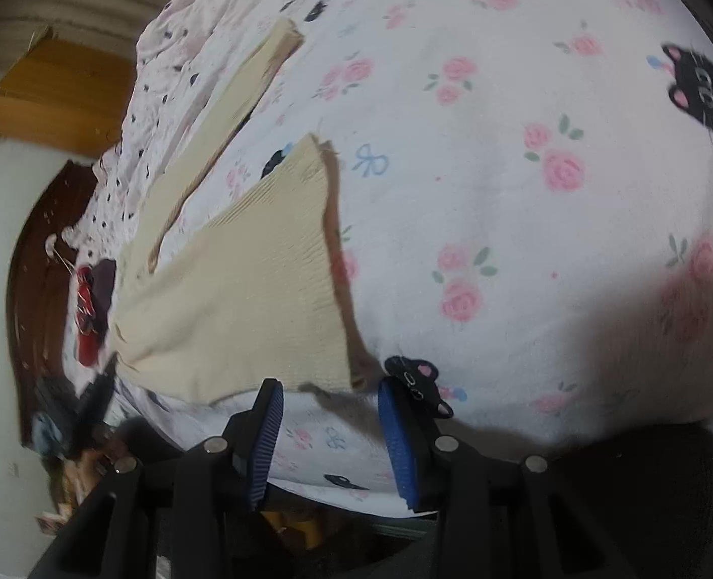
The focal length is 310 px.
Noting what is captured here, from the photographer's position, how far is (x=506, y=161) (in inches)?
3.10

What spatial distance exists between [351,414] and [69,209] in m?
2.093

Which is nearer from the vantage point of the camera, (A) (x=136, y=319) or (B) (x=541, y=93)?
(B) (x=541, y=93)

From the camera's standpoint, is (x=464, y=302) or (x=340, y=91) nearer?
(x=464, y=302)

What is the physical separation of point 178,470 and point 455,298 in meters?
0.089

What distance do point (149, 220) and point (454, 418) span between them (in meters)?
0.418

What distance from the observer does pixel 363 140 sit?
0.119m

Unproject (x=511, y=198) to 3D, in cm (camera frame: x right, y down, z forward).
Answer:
(4.4, -2.6, 7.8)

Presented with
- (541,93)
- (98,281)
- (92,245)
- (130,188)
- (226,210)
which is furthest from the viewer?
(92,245)

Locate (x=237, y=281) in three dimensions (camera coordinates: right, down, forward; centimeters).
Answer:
(-6.5, -0.5, 16.4)

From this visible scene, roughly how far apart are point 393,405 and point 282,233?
0.298 feet

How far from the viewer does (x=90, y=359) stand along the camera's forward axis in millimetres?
520

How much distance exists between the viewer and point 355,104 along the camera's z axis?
0.125m

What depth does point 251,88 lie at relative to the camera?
232 mm

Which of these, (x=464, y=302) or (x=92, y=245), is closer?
(x=464, y=302)

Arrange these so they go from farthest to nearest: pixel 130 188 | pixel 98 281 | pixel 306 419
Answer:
pixel 130 188 → pixel 98 281 → pixel 306 419

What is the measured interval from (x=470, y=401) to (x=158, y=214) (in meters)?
0.385

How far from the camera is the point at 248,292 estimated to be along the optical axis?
6.16 inches

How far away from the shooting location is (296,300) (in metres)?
0.131

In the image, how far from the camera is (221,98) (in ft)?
0.935

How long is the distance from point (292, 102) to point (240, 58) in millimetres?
235

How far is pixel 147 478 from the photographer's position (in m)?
0.055

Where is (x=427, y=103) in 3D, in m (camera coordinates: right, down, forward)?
(0.028, -0.070, 0.100)
